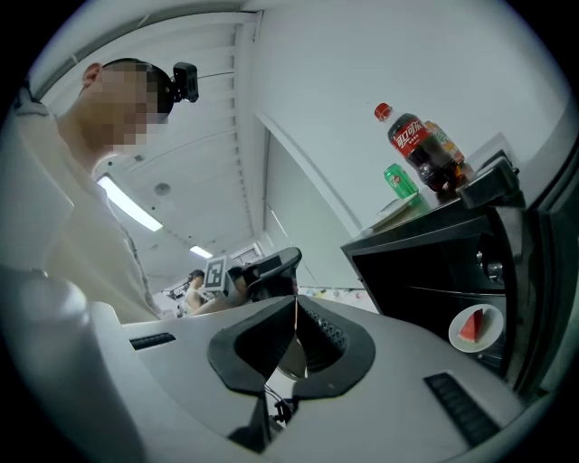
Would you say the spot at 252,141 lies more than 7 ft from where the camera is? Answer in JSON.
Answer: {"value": false}
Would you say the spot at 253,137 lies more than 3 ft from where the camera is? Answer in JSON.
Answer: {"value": true}
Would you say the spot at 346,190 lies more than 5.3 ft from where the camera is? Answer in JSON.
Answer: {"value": false}
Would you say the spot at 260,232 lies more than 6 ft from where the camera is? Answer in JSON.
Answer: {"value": true}
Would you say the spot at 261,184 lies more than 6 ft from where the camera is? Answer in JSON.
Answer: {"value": true}
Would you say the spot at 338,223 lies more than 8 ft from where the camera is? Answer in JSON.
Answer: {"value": false}
